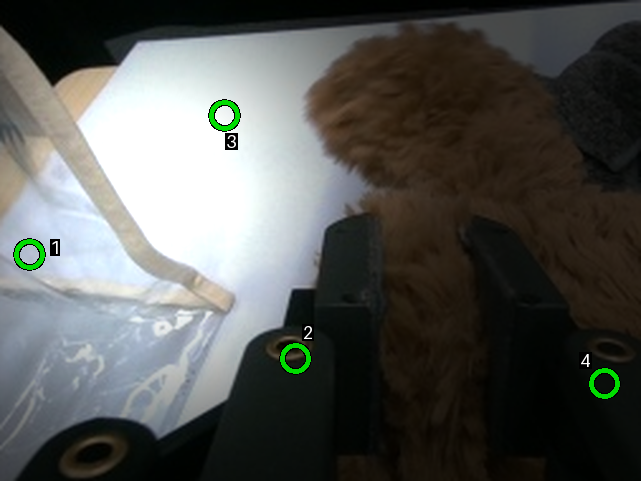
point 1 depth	0.37 m
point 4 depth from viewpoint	0.06 m
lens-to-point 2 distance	0.07 m
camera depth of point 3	0.41 m
